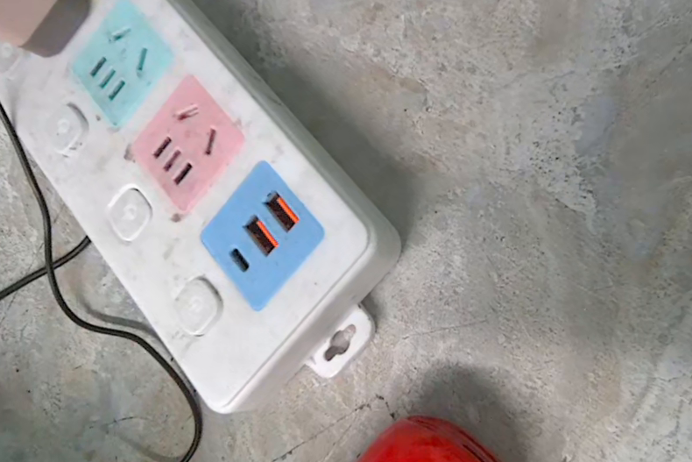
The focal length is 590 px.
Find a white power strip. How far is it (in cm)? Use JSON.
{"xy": [248, 246], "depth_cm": 19.1}
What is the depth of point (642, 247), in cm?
18.8
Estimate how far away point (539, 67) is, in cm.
20.2
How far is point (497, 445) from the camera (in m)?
0.20
